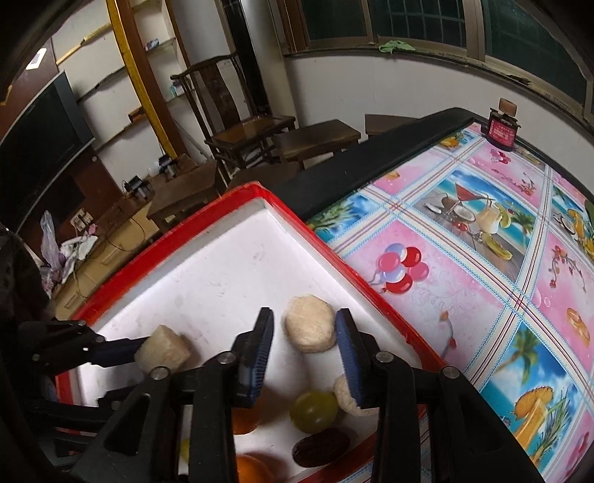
Q: Point (197, 123) is further than point (266, 423) by how much?
A: 53.0 inches.
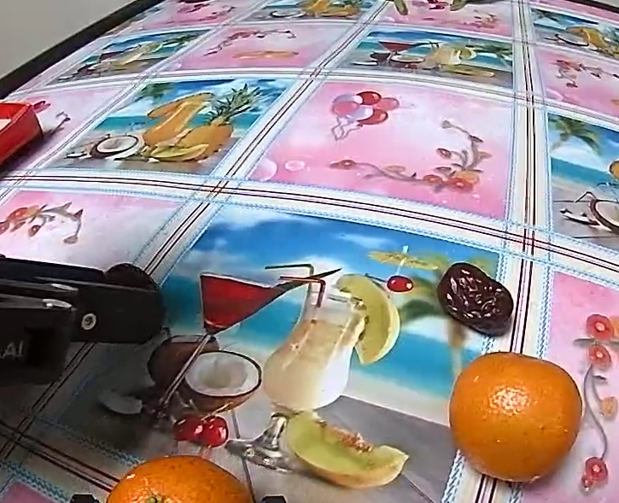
Q: Point (33, 0) is further than point (266, 154) by how much?
A: 48.7 inches.
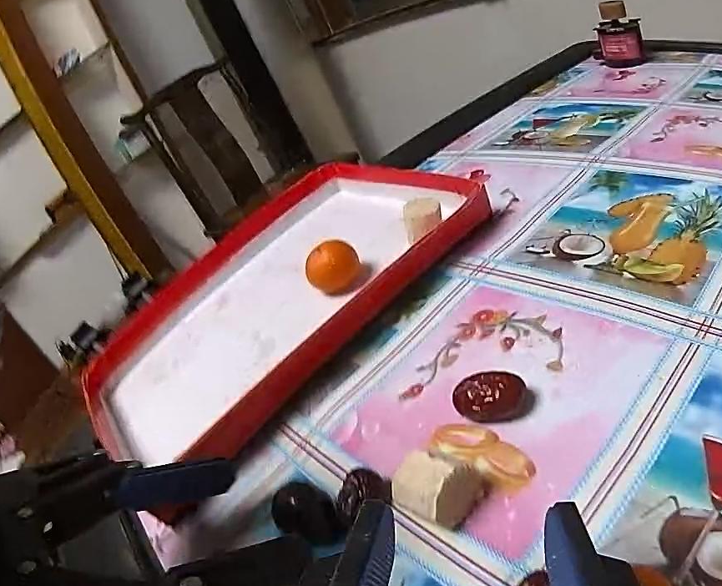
Q: Point (467, 155) is further than point (421, 226) by how much?
A: 5.3 inches.
